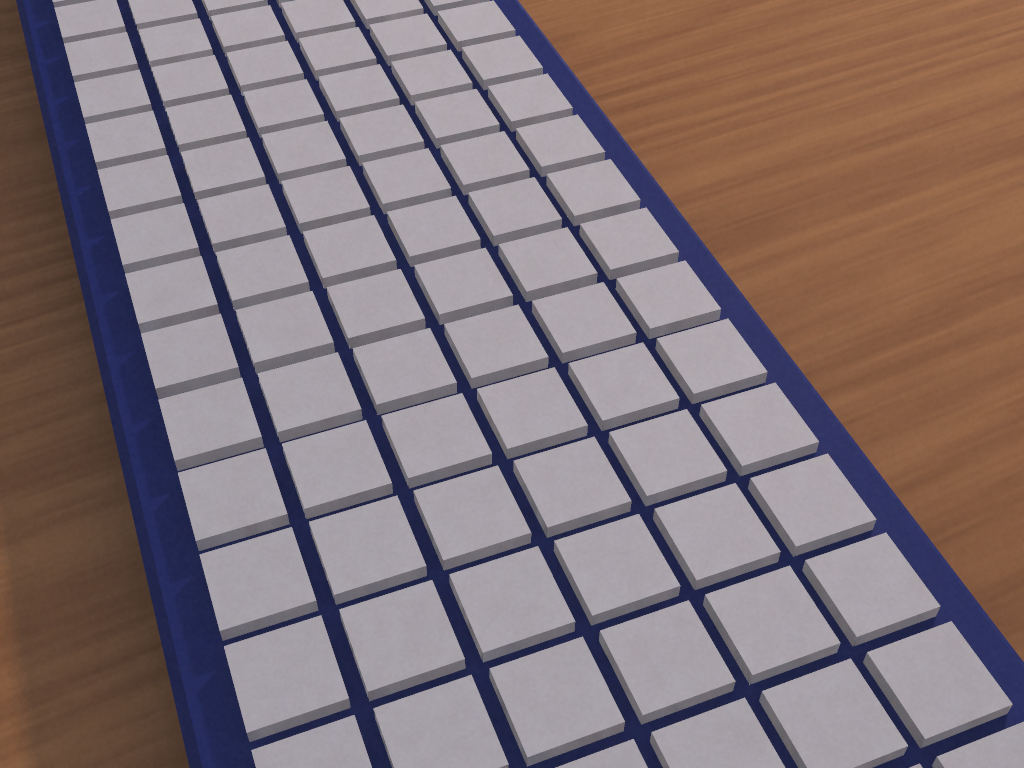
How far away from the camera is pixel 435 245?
0.862 ft

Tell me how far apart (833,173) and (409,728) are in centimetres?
18.8

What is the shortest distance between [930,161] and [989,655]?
155mm

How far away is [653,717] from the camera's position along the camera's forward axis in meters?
0.190

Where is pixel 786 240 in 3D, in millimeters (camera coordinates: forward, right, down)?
(291, 65, -34)

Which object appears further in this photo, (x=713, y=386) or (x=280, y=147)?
(x=280, y=147)

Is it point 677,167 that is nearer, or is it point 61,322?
point 61,322

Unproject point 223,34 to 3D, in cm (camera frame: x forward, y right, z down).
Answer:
(32.0, -7.5, -9.1)

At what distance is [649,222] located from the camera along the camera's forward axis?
0.269 metres

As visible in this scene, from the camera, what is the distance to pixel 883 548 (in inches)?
8.25

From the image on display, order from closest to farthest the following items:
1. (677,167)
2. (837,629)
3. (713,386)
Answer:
(837,629) < (713,386) < (677,167)

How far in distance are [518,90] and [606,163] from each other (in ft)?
0.117

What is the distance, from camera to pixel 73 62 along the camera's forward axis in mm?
310

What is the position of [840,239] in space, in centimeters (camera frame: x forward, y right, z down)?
(29.1, 7.8, -3.4)

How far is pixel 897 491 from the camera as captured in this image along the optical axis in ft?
0.786

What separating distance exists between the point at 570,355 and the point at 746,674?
0.245 feet

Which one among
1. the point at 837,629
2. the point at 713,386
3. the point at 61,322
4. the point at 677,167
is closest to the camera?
the point at 837,629

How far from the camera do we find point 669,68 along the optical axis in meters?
0.341

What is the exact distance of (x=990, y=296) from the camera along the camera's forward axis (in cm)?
27.8

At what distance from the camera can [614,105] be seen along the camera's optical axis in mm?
329

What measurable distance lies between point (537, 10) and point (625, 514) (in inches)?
7.73

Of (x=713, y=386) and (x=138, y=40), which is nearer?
(x=713, y=386)

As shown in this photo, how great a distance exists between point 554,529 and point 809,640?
46mm
